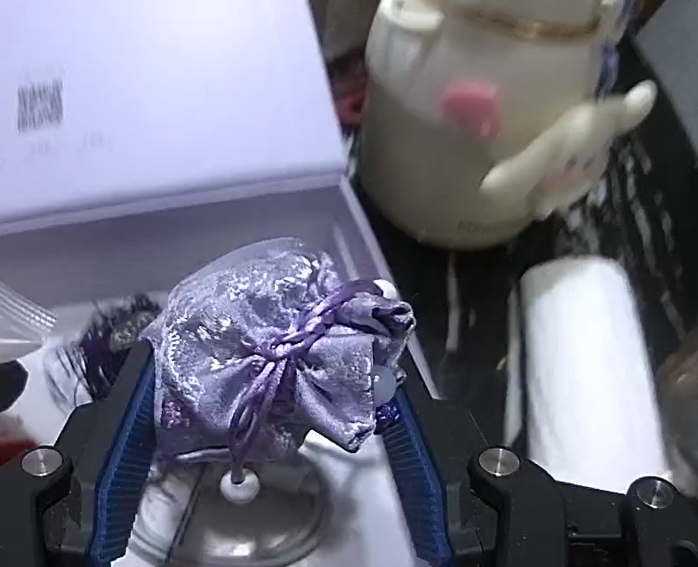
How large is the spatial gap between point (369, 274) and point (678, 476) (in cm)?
15.6

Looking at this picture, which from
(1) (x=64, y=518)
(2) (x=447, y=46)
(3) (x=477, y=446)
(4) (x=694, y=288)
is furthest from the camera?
(4) (x=694, y=288)

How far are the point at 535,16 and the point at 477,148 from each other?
51 mm

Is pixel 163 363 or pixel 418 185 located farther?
pixel 418 185

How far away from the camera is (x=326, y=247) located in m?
0.22

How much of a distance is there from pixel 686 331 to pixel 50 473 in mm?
279

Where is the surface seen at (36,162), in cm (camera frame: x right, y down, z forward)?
(-11.1, -4.1, 16.9)

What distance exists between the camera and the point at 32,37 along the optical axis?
0.573 ft

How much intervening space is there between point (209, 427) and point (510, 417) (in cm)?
14.9

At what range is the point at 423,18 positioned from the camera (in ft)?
0.55

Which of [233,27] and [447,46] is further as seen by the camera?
[233,27]

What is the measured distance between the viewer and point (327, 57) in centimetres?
30.9

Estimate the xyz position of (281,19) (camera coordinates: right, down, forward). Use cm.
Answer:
(-2.5, -10.4, 19.8)

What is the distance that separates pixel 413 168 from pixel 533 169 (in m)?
0.05

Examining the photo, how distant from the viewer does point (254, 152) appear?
18.8cm

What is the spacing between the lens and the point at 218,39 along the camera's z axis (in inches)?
7.52

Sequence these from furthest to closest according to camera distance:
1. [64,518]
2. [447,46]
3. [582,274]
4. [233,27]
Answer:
[582,274] > [233,27] > [447,46] > [64,518]

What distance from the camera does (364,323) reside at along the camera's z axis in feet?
0.33

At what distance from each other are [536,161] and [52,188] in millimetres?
168

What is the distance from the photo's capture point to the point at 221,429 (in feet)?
0.32

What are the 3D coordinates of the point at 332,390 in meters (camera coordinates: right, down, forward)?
(-0.003, 0.019, 0.094)

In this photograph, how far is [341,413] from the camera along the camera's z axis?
0.09 metres
